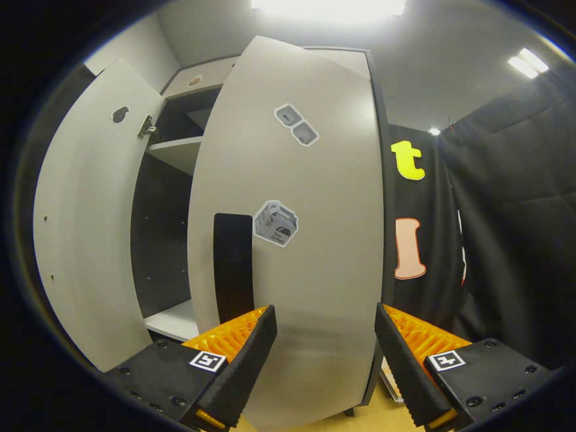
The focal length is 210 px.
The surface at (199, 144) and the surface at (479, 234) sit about 1150 millimetres from each other.
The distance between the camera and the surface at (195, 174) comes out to 312 millimetres.
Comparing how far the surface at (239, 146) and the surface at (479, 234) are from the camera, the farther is the surface at (479, 234).
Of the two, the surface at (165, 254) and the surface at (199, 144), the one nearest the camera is the surface at (199, 144).
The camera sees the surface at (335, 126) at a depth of 314 millimetres.
